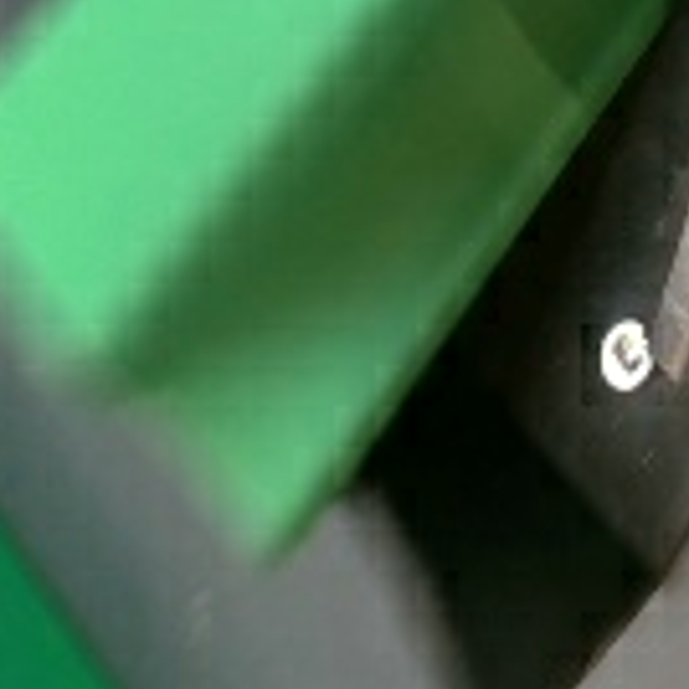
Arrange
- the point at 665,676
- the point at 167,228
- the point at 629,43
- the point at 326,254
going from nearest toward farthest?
the point at 167,228
the point at 326,254
the point at 629,43
the point at 665,676

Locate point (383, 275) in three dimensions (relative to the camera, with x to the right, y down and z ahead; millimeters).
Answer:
(6, -7, 111)

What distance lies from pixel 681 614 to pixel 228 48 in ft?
0.405

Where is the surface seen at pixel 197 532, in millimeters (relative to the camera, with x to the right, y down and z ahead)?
(-43, 42, 249)

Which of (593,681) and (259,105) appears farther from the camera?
(593,681)

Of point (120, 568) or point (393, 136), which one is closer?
point (393, 136)

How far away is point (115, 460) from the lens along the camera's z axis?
0.273 meters

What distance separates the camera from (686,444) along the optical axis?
0.147 m

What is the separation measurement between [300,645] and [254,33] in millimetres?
162

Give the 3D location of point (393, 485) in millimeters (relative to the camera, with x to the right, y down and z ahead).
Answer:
(8, 17, 134)

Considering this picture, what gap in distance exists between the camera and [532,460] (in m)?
0.160

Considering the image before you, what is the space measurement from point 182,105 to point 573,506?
0.101 metres

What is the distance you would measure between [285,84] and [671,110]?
0.090 meters

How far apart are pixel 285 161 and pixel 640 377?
87mm

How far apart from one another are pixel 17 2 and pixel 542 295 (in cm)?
21.9

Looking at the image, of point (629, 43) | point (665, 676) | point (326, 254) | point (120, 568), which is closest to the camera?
point (326, 254)

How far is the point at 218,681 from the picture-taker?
0.811 feet

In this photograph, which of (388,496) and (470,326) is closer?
(388,496)

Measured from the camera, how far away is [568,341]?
161 millimetres

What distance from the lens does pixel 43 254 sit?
0.285 feet

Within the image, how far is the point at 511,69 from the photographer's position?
116mm

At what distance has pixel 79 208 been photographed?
8.7 centimetres

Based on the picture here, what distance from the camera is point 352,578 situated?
0.212 m
